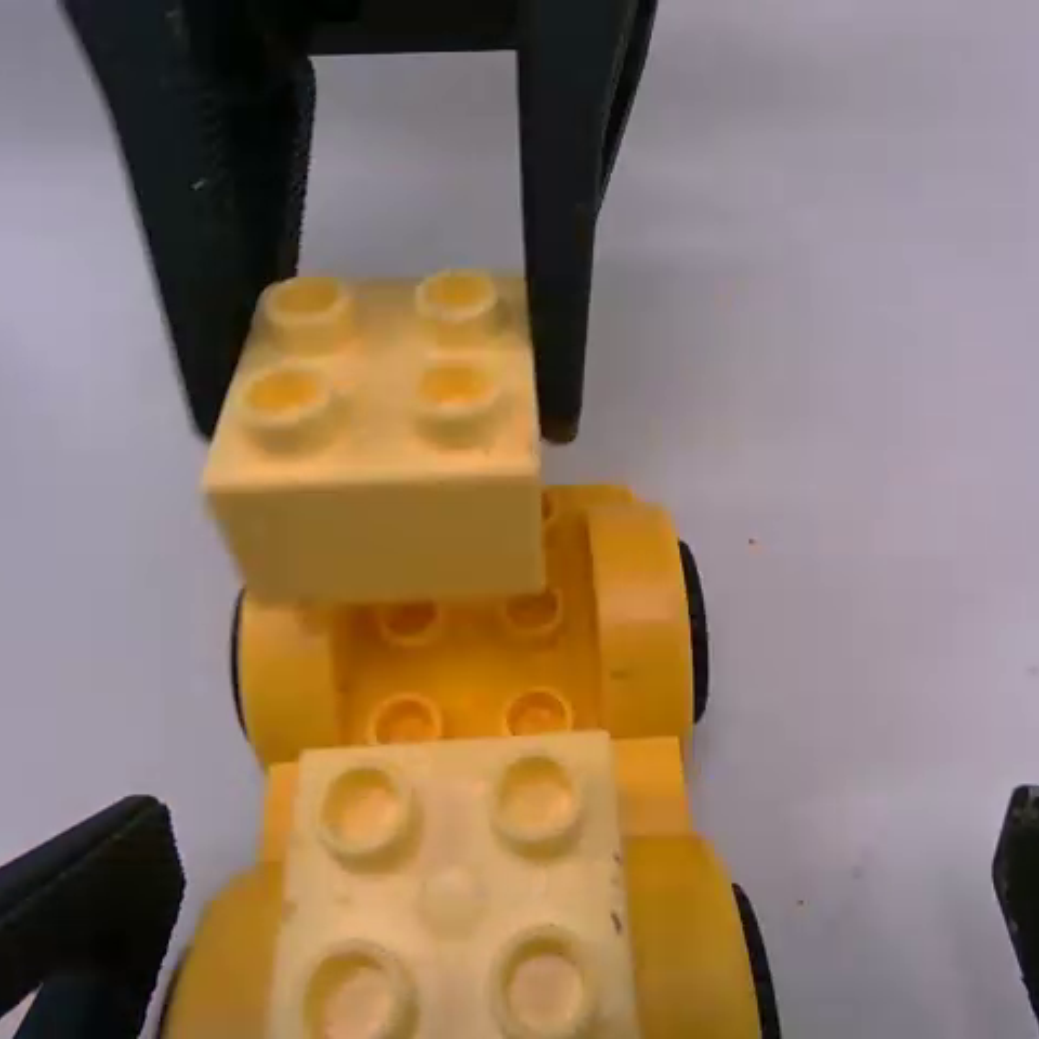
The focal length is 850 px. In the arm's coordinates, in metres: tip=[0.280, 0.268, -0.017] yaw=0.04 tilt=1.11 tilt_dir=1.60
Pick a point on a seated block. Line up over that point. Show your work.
Seated block: at (451, 888)
Spot straight below the gripper: (584, 840)
Offset right in the image ≈ -0.011 m
Offset up in the image ≈ -0.010 m
Image right, in the arm's axes = (cos(yaw), sin(yaw)) = (cos(0.04), sin(0.04)) = (0.999, 0.040)
Image up, in the arm's axes = (-sin(yaw), cos(yaw)) = (-0.040, 0.999)
Move = offset right × image right + offset up × image up = -0.011 × (0.999, 0.040) + (-0.010) × (-0.040, 0.999) = (-0.011, -0.010) m
Target = tip + move = (0.280, 0.268) + (-0.011, -0.010) = (0.269, 0.258) m
Distance to move = √((-0.011)² + (-0.010)²) = 0.015 m
Lined up to begin with (within 0.02 m)? 0.015 < 0.02, so yes
